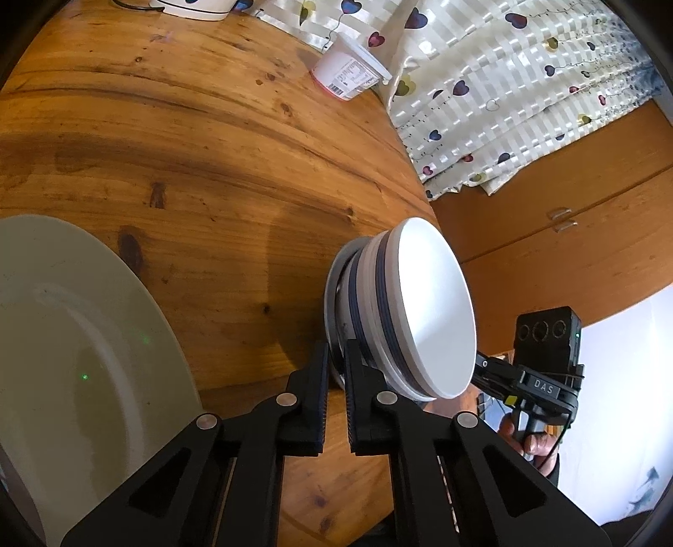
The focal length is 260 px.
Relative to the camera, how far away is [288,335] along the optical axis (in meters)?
0.156

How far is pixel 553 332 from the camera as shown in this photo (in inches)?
7.53

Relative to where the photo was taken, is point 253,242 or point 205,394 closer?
point 205,394

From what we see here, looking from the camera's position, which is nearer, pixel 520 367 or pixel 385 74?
pixel 520 367

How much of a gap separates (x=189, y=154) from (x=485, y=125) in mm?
958

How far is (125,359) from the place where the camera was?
6.8 centimetres

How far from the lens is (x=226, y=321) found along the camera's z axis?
5.18 inches

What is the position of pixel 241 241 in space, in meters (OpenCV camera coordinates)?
(-0.058, -0.025, 0.153)

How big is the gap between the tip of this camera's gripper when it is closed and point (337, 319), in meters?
0.016

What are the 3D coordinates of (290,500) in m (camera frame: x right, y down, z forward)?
(-0.027, 0.131, 0.113)

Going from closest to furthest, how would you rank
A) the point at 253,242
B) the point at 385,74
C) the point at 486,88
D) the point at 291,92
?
the point at 253,242
the point at 291,92
the point at 385,74
the point at 486,88

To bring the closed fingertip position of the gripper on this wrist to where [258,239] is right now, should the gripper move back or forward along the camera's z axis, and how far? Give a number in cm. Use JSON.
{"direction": "forward", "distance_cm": 3.3}

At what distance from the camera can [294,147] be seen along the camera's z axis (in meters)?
0.221

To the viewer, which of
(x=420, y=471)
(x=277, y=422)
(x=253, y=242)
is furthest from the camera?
(x=253, y=242)

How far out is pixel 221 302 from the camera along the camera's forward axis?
0.435ft

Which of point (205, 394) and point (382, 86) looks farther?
point (382, 86)

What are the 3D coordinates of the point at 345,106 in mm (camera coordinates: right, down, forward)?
(18, -285, 351)

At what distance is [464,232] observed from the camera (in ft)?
3.205

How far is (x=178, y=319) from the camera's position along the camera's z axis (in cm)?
11.3

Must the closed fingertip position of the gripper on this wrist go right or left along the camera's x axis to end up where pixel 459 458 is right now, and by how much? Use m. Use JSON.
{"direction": "right", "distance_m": 0.035}

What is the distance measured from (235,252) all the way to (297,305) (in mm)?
53

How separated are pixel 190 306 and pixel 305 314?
0.076 metres

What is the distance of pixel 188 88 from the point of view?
14.9 centimetres

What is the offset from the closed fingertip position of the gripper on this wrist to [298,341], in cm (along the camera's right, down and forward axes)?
(-2.3, 0.3, 2.9)

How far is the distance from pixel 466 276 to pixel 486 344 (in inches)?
11.61

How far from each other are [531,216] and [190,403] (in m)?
1.113

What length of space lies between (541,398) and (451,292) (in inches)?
5.36
